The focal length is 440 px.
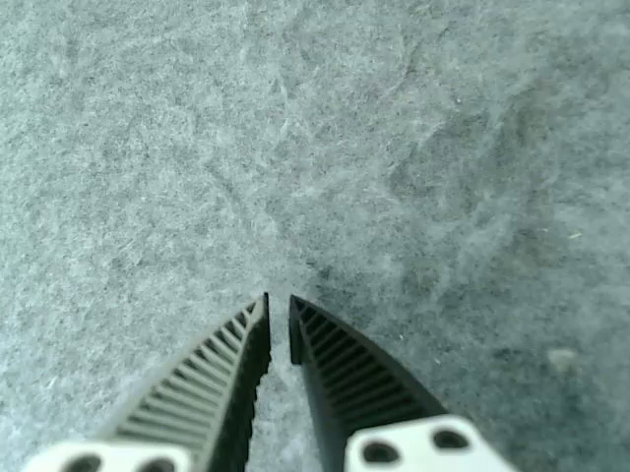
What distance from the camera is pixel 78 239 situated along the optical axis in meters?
0.179

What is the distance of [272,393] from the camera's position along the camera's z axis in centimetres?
15.1

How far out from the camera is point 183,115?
7.05 inches

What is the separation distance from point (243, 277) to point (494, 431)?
0.095 metres

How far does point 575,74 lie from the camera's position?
15.0 cm

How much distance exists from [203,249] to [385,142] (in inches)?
3.04

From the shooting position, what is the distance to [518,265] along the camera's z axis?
14.1cm

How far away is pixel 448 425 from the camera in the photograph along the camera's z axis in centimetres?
7.7

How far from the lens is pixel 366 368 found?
0.099 metres

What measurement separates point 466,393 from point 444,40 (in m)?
0.122

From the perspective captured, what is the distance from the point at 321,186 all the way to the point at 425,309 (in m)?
0.056

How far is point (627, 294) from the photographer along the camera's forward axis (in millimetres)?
133

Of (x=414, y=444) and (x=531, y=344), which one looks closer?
(x=414, y=444)

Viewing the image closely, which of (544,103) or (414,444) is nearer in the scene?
(414,444)

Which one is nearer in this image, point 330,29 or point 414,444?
point 414,444

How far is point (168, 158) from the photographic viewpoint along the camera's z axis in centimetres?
17.7

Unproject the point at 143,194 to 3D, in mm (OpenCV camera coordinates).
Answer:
(-68, -18, 176)

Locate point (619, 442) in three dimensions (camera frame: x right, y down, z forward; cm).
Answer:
(8.8, 5.8, 12.7)

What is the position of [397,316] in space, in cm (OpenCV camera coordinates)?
(2.8, 2.6, 14.8)

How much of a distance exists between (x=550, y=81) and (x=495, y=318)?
82 mm

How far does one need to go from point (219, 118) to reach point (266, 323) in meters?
0.092
